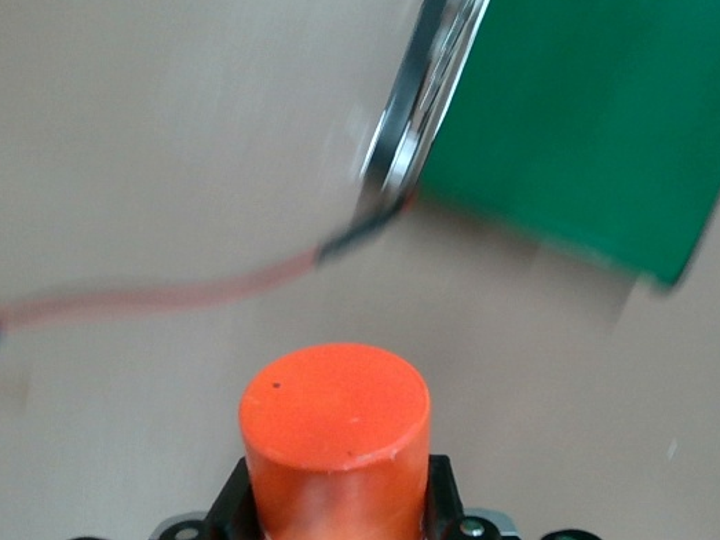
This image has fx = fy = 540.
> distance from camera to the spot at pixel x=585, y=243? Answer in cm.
26.9 centimeters from the camera.
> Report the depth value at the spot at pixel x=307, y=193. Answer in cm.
Depth: 32.1 centimeters.
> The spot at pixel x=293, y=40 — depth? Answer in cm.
Estimated at 30.9 centimeters.
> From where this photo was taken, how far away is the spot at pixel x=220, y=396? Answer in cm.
About 33.3 centimeters from the camera.
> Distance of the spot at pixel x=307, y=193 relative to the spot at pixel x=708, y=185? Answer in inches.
Looks like 8.5 inches.
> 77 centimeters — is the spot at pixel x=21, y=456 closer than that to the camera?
yes
